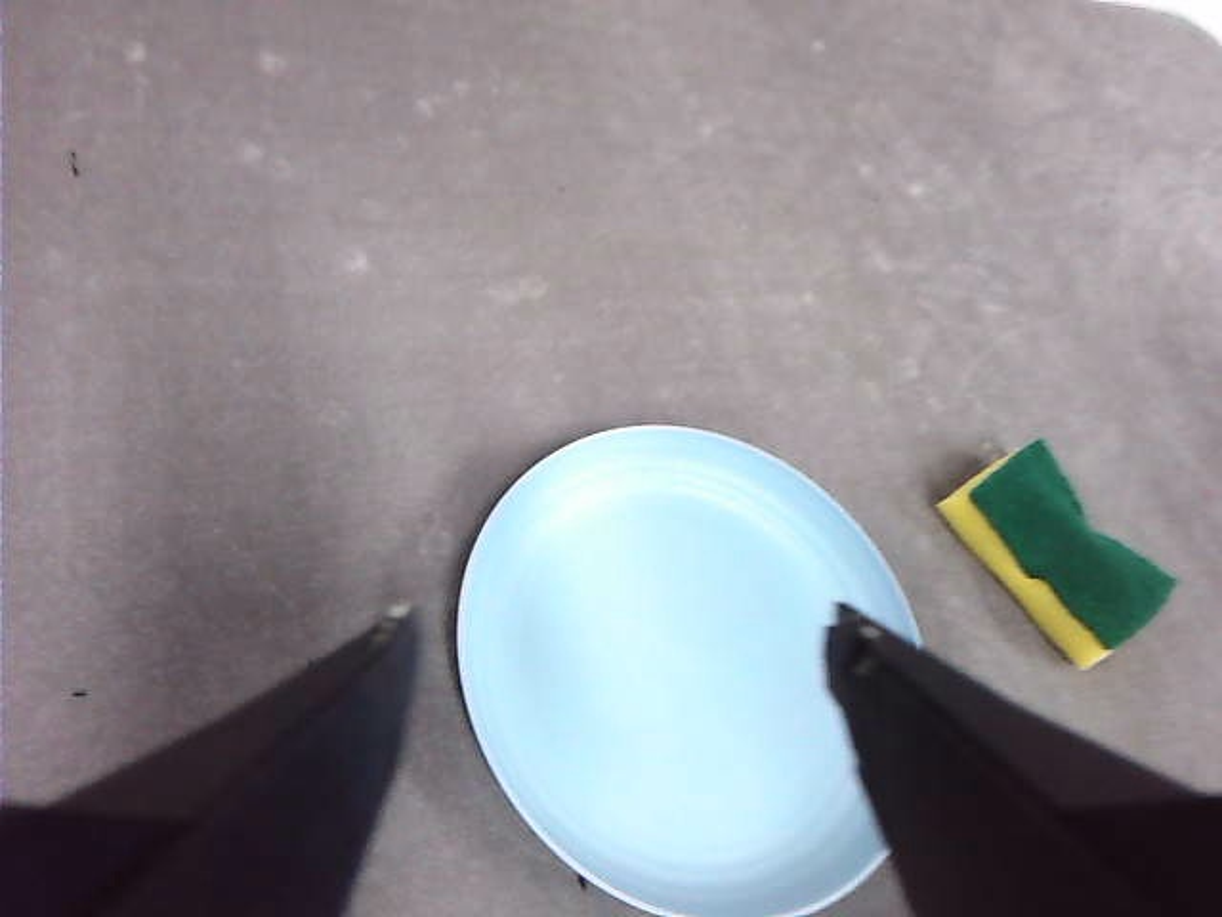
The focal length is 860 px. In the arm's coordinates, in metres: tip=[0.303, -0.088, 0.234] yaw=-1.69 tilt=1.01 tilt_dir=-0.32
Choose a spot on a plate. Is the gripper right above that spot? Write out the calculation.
Plate: at (650, 767)
Spot straight below the gripper: (439, 909)
Error right in the image ≈ 0.075 m
Error up in the image ≈ 0.051 m
Image right, in the arm's axes = (cos(yaw), sin(yaw)) = (cos(-1.69), sin(-1.69)) = (-0.119, -0.993)
Image up, in the arm's axes = (-sin(yaw), cos(yaw)) = (0.993, -0.119)
Move = error right × image right + error up × image up = 0.075 × (-0.119, -0.993) + 0.051 × (0.993, -0.119) = (0.042, -0.081) m
Goal = tip + move = (0.303, -0.088) + (0.042, -0.081) = (0.345, -0.169) m
Length of the move = √(0.042² + (-0.081)²) = 0.091 m
Lined up (within 0.02 m)? 0.091 ≥ 0.02, so no
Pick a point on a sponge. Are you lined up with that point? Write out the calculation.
Sponge: at (1060, 551)
Spot straight below the gripper: (439, 909)
Error right in the image ≈ 0.274 m
Error up in the image ≈ 0.161 m
Image right, in the arm's axes = (cos(yaw), sin(yaw)) = (cos(-1.69), sin(-1.69)) = (-0.119, -0.993)
Image up, in the arm's axes = (-sin(yaw), cos(yaw)) = (0.993, -0.119)
Move = error right × image right + error up × image up = 0.274 × (-0.119, -0.993) + 0.161 × (0.993, -0.119) = (0.127, -0.291) m
Goal = tip + move = (0.303, -0.088) + (0.127, -0.291) = (0.430, -0.379) m
Length of the move = √(0.127² + (-0.291)²) = 0.318 m
Lined up (within 0.02 m)? 0.318 ≥ 0.02, so no
